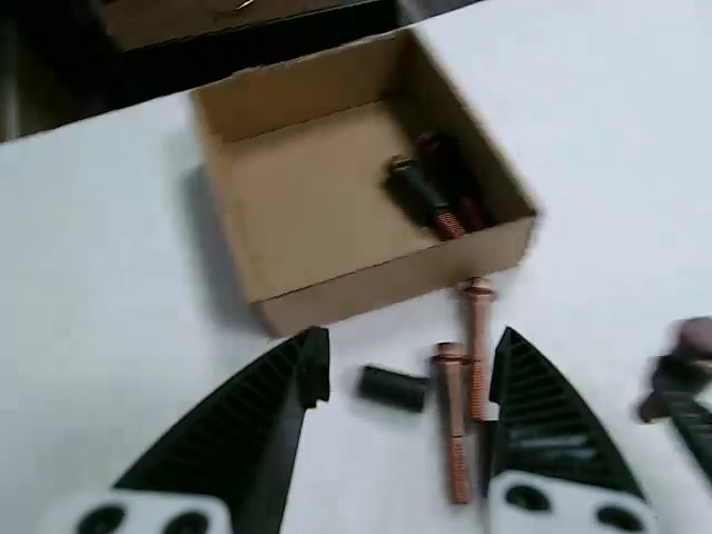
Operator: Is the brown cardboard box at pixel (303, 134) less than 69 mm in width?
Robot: No
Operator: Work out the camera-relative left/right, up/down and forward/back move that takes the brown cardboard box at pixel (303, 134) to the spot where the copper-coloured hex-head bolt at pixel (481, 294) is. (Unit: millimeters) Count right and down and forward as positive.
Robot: (+103, +107, -84)
